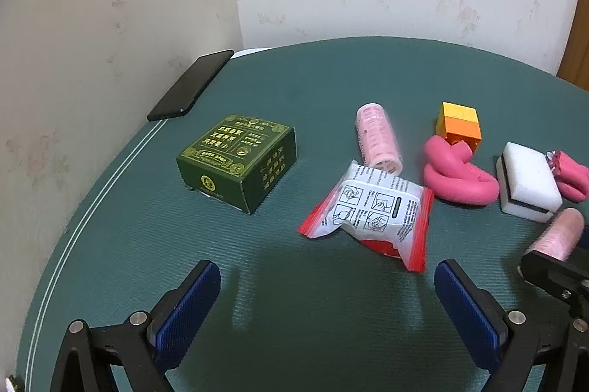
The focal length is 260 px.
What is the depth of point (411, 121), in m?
0.234
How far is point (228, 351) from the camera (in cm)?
11.4
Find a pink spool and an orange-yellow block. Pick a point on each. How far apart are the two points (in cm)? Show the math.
Pink spool: pixel (378, 142), depth ≈ 18.8 cm
Orange-yellow block: pixel (458, 121), depth ≈ 19.3 cm
Difference in the image plane ≈ 7.4 cm
Depth difference = 19.3 - 18.8 = 0.5 cm
Total distance = sqrt(difference in the image plane^2 + depth difference^2) = sqrt(7.4^2 + 0.5^2) = 7.4 cm
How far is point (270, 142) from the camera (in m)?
0.176
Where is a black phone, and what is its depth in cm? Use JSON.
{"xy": [182, 97], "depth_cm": 29.5}
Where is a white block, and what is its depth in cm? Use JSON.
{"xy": [529, 192], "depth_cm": 15.0}
